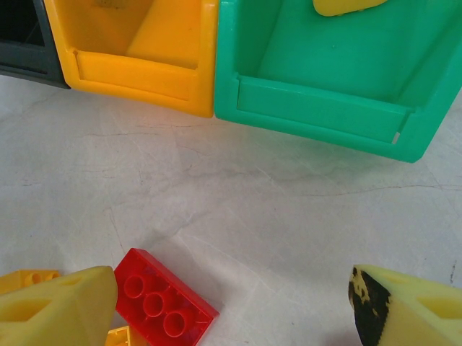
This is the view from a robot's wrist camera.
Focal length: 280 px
From the wrist camera, does the red brick show up left or right of the gripper?
(a) left
(b) right
(a) left
